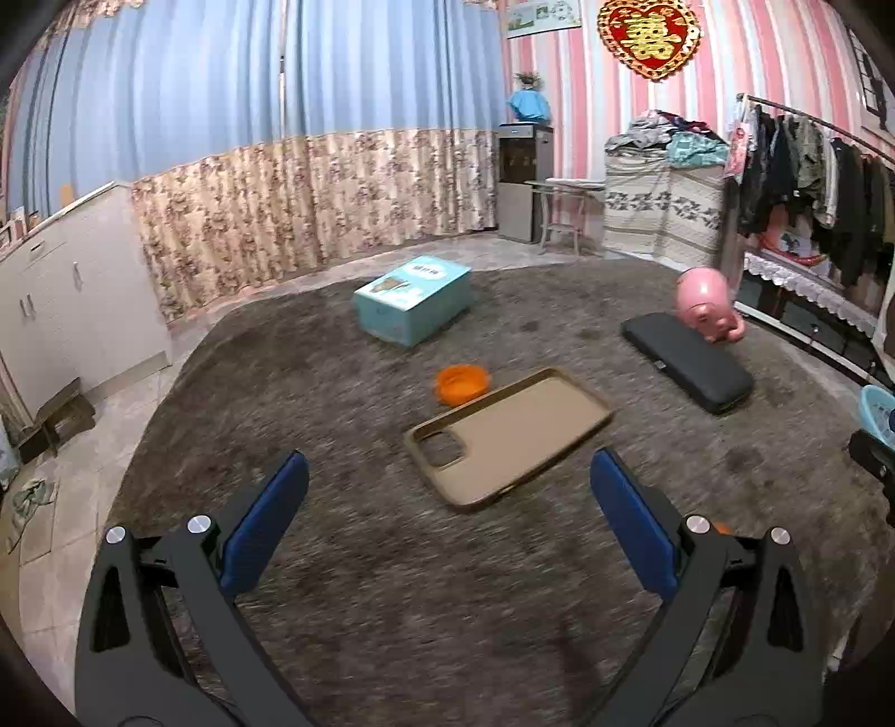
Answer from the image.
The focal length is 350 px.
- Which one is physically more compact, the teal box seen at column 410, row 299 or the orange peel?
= orange peel
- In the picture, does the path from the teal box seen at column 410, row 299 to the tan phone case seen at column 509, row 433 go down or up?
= down
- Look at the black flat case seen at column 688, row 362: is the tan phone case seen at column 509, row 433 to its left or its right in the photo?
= left
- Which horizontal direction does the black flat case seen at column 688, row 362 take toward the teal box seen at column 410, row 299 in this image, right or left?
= left
